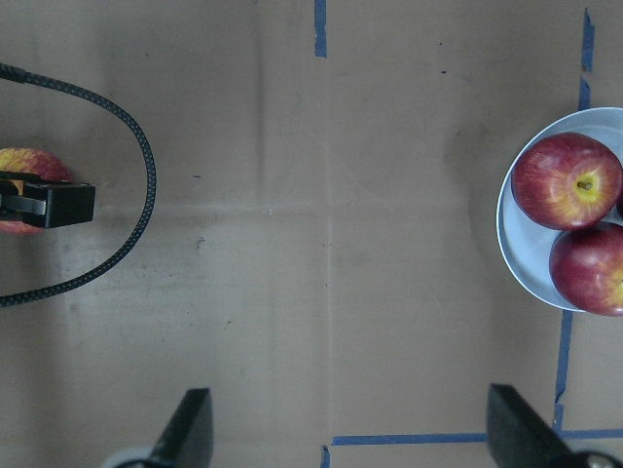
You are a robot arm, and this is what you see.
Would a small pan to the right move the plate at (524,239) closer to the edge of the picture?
no
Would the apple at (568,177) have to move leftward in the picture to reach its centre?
yes
